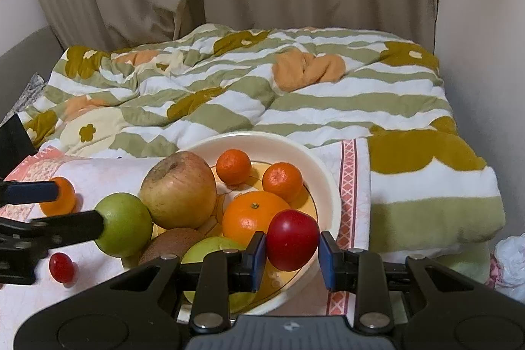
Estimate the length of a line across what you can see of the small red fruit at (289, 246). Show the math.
Actual size ~ 3.1 cm
Opposite edges: (284, 270), (299, 211)
Apparent size = sqrt((299 - 284)**2 + (270 - 211)**2) = 61 px
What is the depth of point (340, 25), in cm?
121.1
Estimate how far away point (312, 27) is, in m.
1.12
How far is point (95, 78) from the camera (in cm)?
90.8
